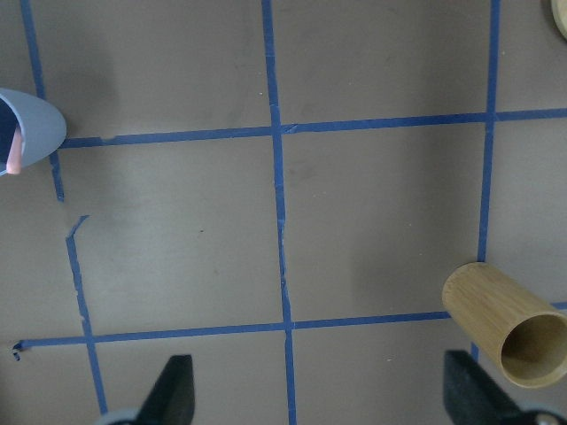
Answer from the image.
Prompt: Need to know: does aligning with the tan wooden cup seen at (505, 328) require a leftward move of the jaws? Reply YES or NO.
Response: NO

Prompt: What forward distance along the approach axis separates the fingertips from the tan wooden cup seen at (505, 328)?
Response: 217 millimetres

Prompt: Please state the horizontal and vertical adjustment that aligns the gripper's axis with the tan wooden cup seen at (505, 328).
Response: 193 millimetres to the right, 75 millimetres down

